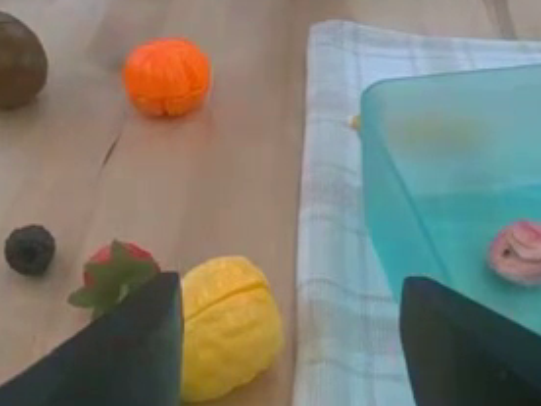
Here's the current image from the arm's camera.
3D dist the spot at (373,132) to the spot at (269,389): 112 mm
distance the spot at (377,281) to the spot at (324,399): 68 mm
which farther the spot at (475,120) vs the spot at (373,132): the spot at (475,120)
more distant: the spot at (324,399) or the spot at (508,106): the spot at (508,106)
